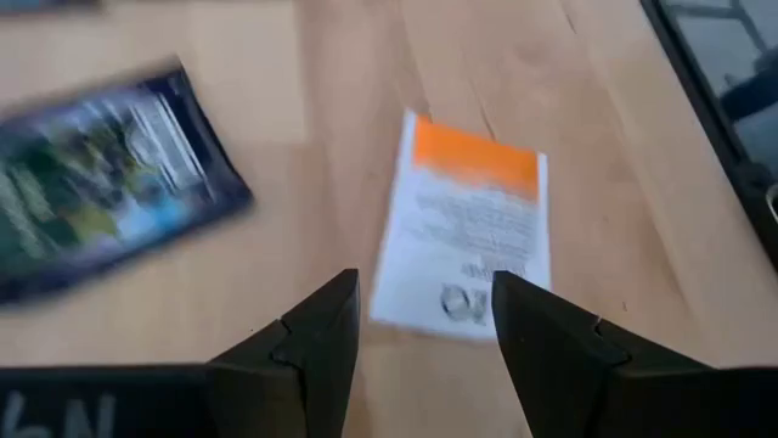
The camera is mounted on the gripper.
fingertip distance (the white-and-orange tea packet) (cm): 5
